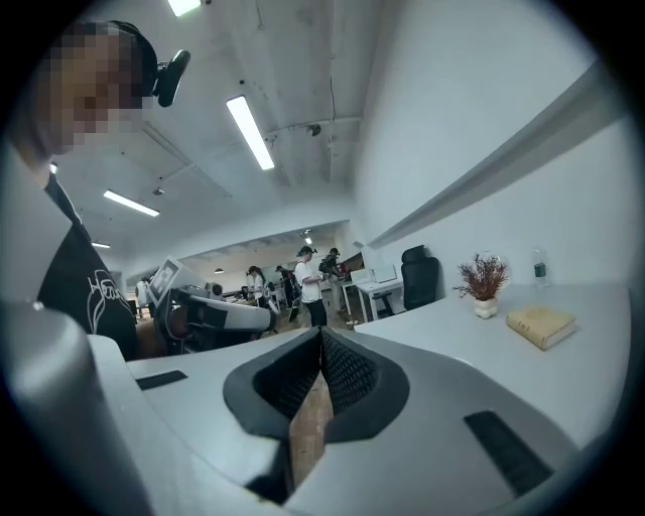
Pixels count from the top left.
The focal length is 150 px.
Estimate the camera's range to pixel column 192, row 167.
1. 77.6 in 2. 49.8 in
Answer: 1
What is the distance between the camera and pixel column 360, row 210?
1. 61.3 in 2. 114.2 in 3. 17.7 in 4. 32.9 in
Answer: 2
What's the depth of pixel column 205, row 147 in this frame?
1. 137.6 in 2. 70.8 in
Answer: 2
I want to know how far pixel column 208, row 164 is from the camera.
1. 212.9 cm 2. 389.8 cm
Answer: 1
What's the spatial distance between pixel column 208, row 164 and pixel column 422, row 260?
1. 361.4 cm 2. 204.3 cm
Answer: 1
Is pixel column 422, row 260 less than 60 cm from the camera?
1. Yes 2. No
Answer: 2
